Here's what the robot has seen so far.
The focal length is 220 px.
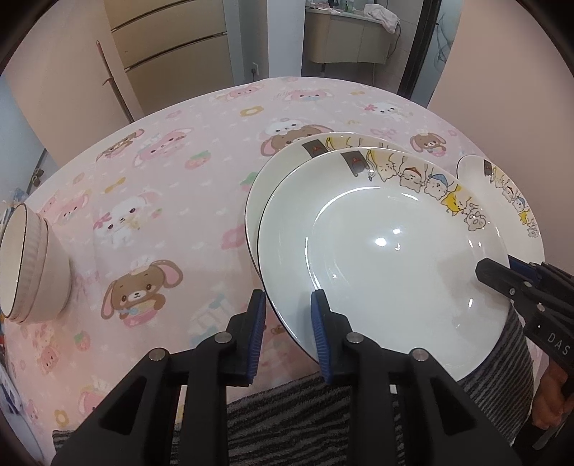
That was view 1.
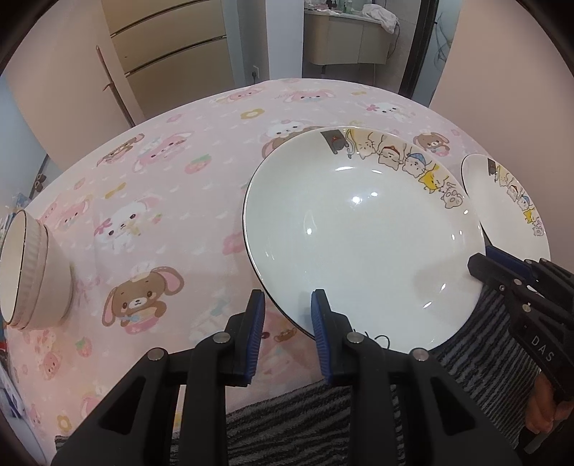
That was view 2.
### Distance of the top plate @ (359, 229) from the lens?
17.4 centimetres

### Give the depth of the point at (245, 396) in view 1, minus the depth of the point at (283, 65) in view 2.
-91.8 centimetres

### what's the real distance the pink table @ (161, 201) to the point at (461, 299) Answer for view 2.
29.4 centimetres

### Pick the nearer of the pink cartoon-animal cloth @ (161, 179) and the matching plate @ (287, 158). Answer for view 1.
the matching plate

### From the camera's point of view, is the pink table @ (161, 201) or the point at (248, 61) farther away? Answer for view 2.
the point at (248, 61)

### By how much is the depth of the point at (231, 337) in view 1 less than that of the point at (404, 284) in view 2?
7.5 centimetres

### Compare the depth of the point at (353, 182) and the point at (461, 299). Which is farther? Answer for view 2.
the point at (353, 182)

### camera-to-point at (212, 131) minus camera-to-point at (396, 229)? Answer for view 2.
8.5 centimetres

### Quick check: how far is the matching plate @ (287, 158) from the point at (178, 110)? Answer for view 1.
25.3 centimetres

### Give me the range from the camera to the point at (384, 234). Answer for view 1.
16.7 centimetres

